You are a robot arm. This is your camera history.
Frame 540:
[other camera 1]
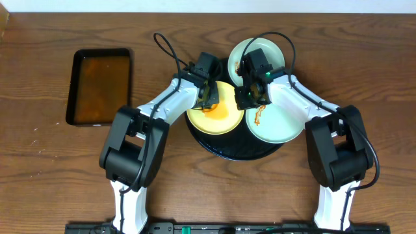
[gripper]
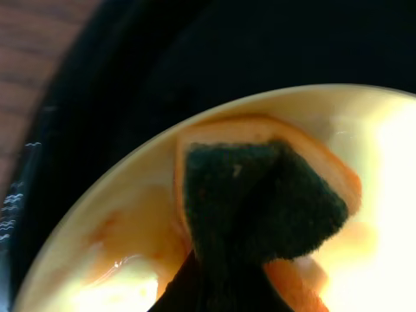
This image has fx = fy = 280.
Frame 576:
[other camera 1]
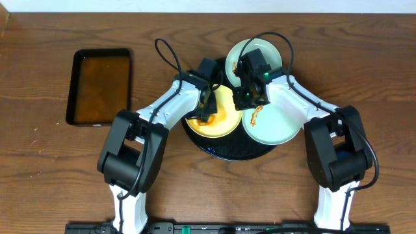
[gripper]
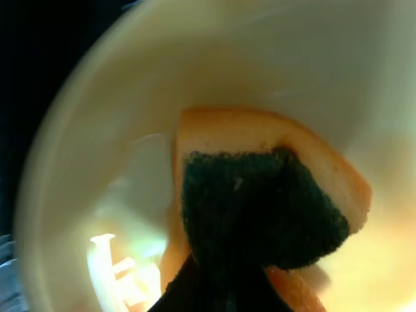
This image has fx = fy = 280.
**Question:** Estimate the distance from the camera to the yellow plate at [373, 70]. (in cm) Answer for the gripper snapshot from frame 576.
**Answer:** ~8.9 cm

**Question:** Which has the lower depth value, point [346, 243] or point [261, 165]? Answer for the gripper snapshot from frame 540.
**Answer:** Point [261, 165]

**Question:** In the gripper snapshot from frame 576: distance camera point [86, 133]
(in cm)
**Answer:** ~9.0 cm

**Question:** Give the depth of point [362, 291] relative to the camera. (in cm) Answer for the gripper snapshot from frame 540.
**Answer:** ~11.0 cm

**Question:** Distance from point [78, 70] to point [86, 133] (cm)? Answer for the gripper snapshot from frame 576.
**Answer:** ~1.9 cm

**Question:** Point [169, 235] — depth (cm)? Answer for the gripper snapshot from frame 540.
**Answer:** ~9.6 cm

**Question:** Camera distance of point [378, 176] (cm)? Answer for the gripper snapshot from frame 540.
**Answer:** ~10.3 cm

